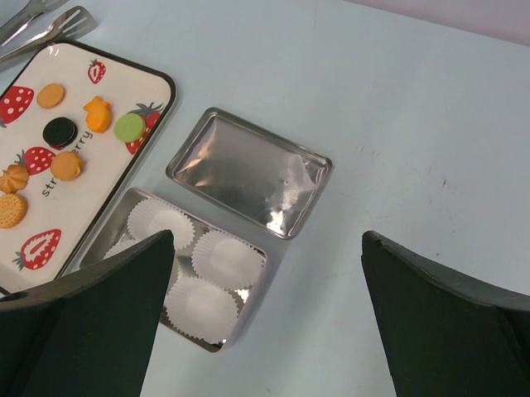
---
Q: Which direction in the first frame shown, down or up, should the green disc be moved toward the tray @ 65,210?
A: Down
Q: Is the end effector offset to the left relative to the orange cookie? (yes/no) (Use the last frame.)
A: No
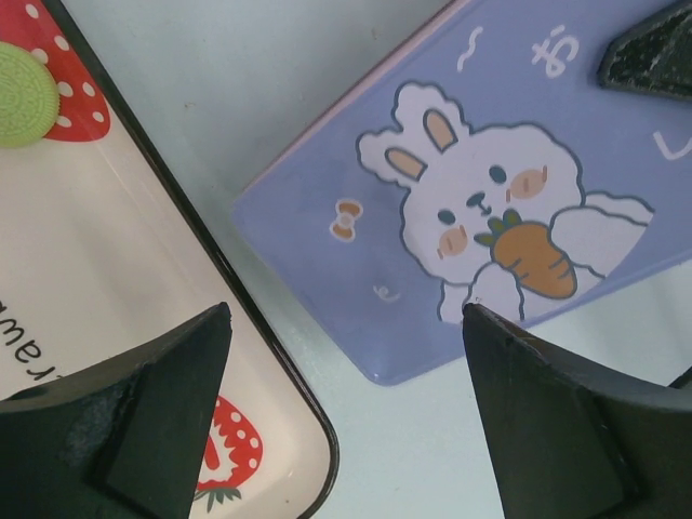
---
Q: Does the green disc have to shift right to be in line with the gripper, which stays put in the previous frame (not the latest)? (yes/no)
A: Yes
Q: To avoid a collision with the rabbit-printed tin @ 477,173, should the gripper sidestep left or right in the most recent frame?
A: Left
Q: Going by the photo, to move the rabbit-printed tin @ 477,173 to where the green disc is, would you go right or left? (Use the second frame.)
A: Left
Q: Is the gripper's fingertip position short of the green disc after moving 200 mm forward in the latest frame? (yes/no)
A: No
